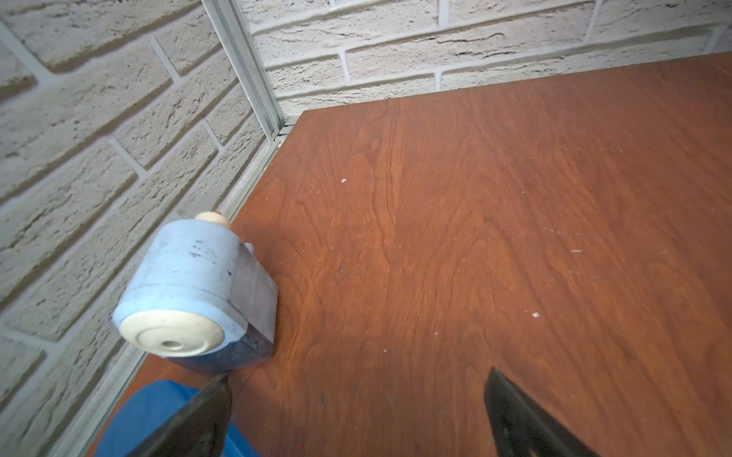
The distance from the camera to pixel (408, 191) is 0.264 m.
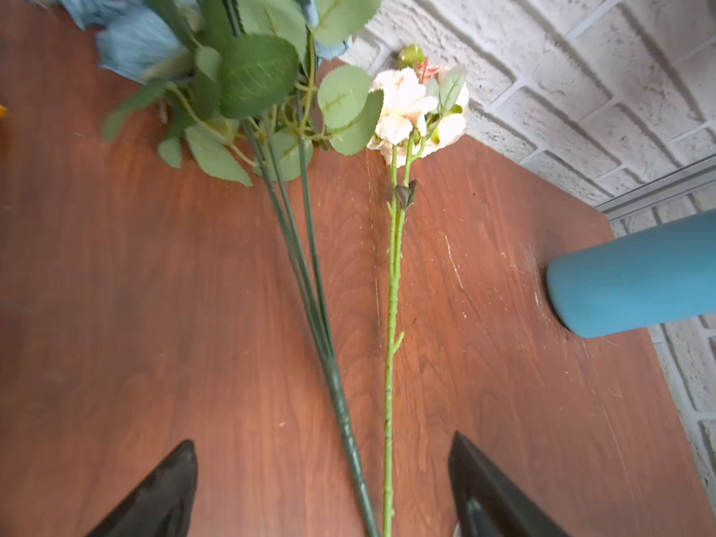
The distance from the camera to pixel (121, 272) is 0.142 m.
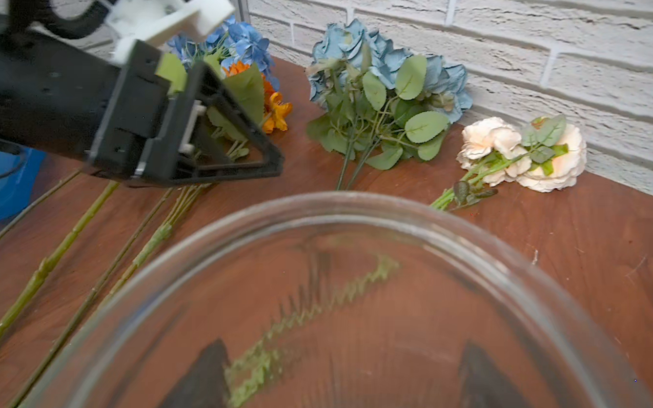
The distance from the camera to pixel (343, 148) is 0.388 m.
